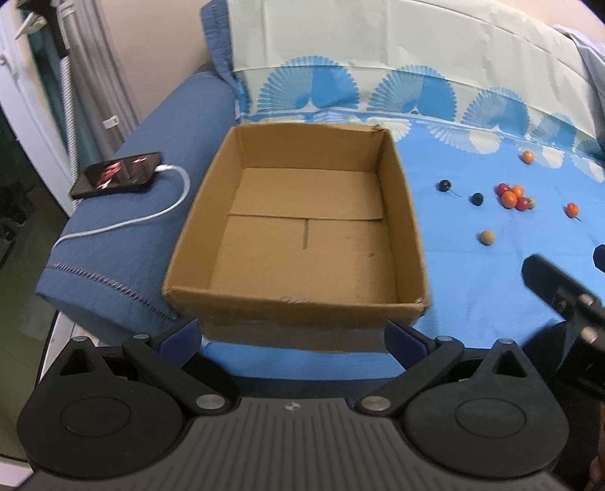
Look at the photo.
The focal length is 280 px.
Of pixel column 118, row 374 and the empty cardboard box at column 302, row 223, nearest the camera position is pixel column 118, row 374.
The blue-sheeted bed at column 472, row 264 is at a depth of 16.6 inches.
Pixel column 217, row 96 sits 22.9 inches from the camera.
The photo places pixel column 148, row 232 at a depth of 12.7 inches.
